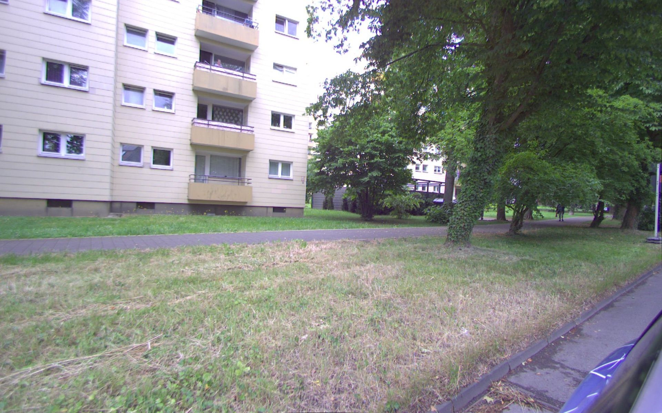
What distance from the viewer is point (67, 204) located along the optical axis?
13637 mm

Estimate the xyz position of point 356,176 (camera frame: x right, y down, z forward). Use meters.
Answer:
(1.57, -1.34, 18.15)

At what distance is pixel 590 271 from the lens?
6581mm

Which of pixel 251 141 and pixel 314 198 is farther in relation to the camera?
pixel 314 198

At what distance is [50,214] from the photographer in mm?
13213

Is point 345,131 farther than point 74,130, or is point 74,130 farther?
point 74,130

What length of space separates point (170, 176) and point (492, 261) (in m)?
14.8

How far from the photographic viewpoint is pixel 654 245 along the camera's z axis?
11729mm

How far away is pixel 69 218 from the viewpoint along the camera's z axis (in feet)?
40.4

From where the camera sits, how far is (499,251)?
8611 millimetres

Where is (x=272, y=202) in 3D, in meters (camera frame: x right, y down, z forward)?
(-3.04, -0.03, 19.10)

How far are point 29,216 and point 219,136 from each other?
26.1 feet

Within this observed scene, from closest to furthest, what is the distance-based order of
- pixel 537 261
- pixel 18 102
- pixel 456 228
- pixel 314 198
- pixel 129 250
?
pixel 129 250 → pixel 537 261 → pixel 456 228 → pixel 18 102 → pixel 314 198

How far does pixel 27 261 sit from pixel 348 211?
65.8 ft

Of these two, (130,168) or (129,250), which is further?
(130,168)

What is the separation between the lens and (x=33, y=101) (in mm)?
12887

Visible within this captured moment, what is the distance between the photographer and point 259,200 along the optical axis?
1874 centimetres

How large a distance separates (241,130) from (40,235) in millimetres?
10504

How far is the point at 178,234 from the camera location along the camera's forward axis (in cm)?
956

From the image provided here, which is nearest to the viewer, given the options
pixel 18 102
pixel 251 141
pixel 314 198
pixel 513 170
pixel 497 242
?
pixel 497 242

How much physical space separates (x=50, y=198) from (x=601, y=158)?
2023 centimetres

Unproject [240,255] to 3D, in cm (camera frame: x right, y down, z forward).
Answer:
(-165, 99, 655)

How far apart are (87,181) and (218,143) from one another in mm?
5699
